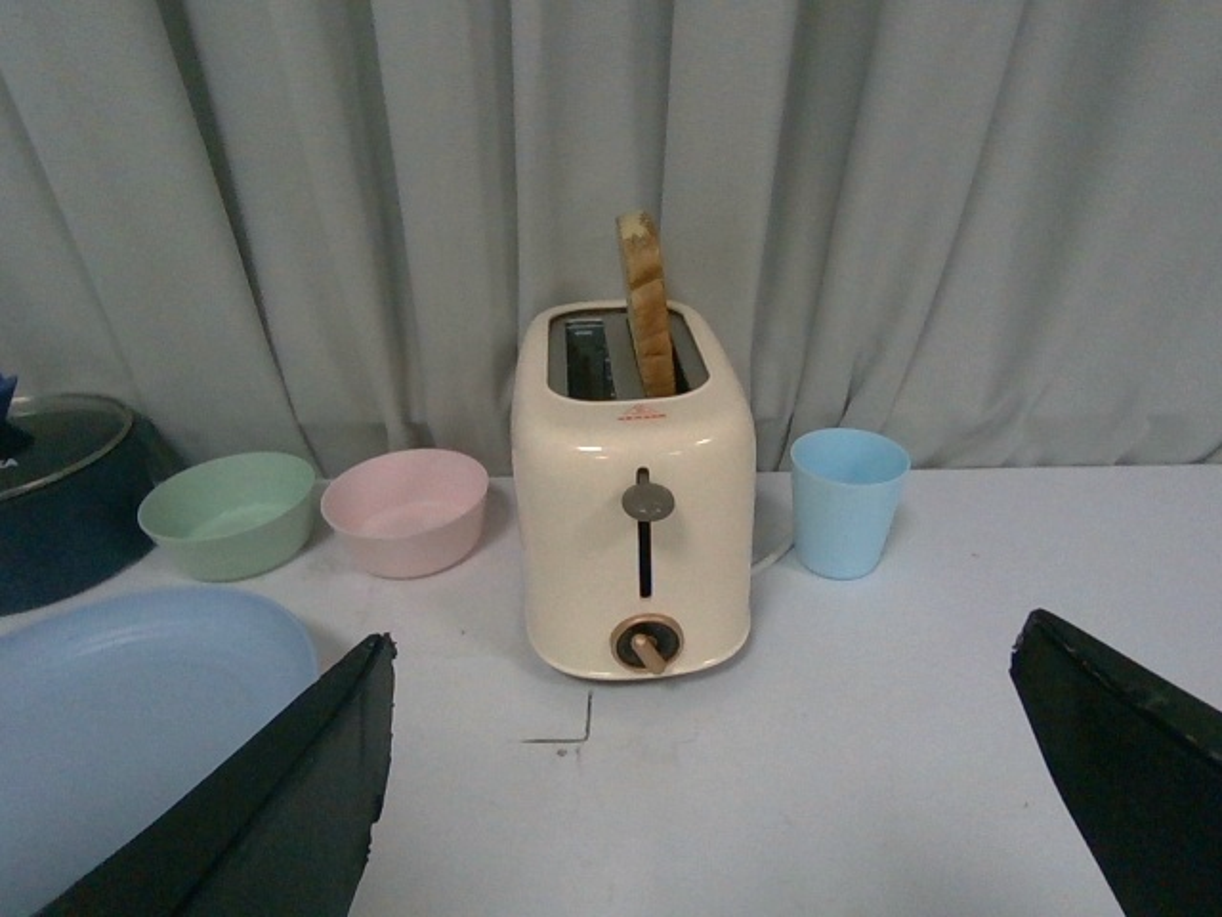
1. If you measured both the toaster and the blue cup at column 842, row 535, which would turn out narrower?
blue cup
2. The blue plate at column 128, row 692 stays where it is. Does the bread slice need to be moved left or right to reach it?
left
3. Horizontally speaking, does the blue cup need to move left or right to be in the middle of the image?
left
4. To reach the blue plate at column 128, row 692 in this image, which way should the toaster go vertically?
down
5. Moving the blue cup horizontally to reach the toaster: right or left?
left
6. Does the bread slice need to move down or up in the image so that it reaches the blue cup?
down
